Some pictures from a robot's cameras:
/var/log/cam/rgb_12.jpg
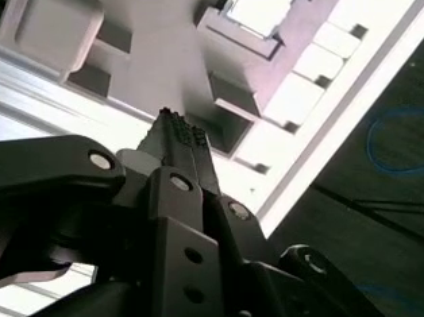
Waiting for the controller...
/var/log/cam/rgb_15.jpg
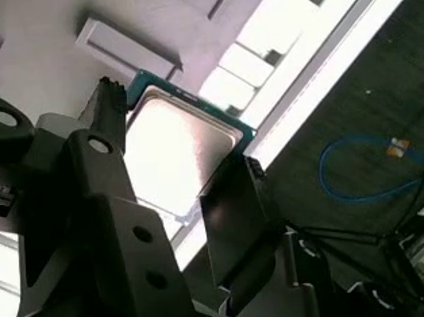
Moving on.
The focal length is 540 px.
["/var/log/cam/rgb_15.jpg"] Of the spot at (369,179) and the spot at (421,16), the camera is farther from the spot at (369,179).
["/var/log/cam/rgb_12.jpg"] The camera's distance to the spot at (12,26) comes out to 0.31 m.
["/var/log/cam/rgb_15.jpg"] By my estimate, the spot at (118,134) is 0.13 m from the camera.
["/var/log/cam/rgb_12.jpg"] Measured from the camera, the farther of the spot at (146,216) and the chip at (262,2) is the chip at (262,2).
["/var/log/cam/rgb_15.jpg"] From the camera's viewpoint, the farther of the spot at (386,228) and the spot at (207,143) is the spot at (386,228).
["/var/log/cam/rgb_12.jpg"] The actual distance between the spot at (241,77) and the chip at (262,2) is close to 0.06 m.
